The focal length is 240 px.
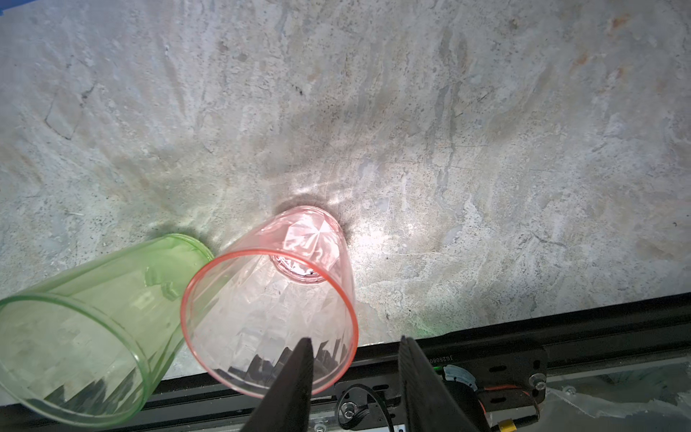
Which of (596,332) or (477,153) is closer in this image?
(477,153)

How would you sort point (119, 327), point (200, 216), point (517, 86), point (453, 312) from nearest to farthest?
point (119, 327), point (517, 86), point (200, 216), point (453, 312)

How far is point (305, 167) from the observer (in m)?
0.181

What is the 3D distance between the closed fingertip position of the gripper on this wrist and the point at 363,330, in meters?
0.142

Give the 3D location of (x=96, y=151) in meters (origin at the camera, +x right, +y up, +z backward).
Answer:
(-0.190, 0.042, -0.179)

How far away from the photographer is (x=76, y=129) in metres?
0.174

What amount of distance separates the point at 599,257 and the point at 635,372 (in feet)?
0.441

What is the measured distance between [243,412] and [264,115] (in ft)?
0.937

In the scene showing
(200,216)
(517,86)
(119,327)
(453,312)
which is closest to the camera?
(119,327)

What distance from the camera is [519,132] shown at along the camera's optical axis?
0.560 ft

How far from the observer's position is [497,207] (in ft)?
0.616

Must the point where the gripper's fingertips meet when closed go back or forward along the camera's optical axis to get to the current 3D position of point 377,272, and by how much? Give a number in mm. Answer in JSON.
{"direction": "forward", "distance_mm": 113}

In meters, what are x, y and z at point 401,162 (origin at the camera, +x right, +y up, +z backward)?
(0.034, 0.034, -0.178)

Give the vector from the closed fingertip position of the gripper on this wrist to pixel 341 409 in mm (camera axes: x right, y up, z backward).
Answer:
(-3, 1, 30)

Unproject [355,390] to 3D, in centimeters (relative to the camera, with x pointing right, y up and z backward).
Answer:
(0.0, -4.7, -6.9)

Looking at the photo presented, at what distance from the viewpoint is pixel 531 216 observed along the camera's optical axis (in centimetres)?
18.9

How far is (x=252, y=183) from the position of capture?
0.185 m

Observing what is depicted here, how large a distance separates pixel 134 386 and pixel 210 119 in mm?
154

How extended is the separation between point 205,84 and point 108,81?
6.6 centimetres

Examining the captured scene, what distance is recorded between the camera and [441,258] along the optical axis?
202 millimetres

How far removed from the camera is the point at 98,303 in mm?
119

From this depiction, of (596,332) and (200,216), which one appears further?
(596,332)

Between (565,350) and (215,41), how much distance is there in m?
0.371

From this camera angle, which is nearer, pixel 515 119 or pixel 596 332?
pixel 515 119

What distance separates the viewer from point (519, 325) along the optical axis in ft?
0.732

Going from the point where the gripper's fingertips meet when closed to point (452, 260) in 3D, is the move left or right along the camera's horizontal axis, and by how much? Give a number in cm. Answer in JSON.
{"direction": "right", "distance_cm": 8.2}

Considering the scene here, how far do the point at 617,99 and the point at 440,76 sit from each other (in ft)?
0.394
